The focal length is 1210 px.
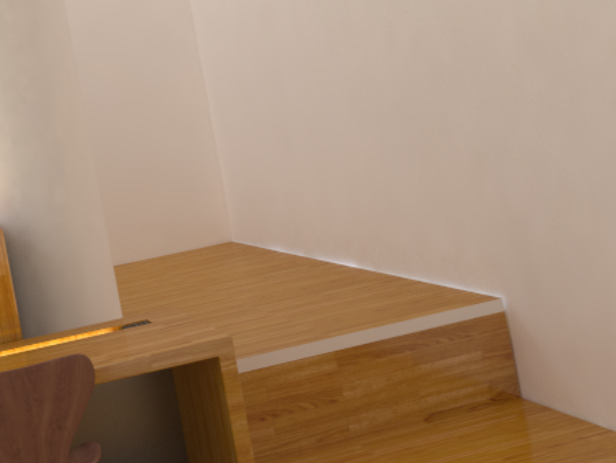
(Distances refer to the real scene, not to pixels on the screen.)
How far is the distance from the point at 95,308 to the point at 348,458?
1106mm

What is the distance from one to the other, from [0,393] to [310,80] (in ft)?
11.0

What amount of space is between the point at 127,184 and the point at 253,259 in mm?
1316

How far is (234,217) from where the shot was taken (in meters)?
7.97

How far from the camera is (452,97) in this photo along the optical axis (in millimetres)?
4699

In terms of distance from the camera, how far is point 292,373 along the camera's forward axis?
440cm

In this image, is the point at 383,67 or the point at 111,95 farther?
the point at 111,95

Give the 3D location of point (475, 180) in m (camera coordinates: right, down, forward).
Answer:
(0.62, -0.20, 4.67)

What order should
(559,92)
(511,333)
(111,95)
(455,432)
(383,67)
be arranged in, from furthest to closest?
(111,95), (383,67), (511,333), (455,432), (559,92)

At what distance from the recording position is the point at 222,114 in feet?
25.4

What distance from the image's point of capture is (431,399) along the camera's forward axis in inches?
180

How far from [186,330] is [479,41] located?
1545mm

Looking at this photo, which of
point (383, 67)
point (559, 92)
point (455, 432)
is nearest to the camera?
point (559, 92)

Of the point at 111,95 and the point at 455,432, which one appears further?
the point at 111,95

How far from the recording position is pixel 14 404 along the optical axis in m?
3.08

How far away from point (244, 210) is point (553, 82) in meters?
3.92

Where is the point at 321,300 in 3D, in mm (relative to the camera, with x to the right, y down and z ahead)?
(51, 291, 5250)

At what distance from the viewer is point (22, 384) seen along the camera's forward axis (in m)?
3.08

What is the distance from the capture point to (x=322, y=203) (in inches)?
249

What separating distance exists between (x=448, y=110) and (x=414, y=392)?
108 centimetres

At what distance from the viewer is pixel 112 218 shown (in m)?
7.84

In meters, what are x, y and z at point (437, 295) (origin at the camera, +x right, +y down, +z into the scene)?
(0.50, 0.25, 4.93)

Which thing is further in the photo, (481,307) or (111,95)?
(111,95)
